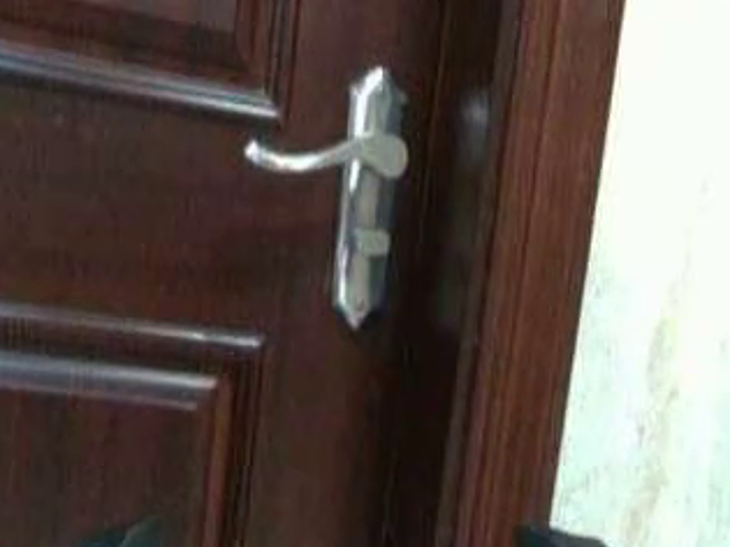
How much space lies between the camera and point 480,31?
1.767ft

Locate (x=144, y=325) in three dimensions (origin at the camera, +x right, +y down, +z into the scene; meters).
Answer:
(-0.162, 0.029, 0.551)

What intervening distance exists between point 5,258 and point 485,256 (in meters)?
0.334

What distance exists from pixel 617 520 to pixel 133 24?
0.453 meters

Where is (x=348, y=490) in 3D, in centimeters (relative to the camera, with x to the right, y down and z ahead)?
(-1.2, 13.0, 60.8)

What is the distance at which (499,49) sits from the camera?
0.514 metres

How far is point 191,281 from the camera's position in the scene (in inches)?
21.87

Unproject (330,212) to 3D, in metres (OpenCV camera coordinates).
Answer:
(-0.026, -0.035, 0.578)

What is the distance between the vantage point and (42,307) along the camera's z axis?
20.80 inches

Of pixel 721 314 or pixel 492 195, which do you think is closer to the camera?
pixel 492 195

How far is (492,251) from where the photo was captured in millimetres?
513

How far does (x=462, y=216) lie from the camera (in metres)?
0.545

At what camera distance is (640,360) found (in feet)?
1.913

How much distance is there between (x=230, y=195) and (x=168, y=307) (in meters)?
0.077

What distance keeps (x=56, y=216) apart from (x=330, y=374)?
0.728 feet

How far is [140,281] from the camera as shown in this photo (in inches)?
21.47

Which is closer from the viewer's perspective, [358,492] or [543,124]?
[543,124]

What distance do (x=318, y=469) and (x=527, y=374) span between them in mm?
176

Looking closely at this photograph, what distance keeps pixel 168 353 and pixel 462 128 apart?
248 mm

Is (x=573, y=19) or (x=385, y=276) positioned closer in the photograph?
(x=573, y=19)

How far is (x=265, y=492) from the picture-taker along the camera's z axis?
59.0 cm
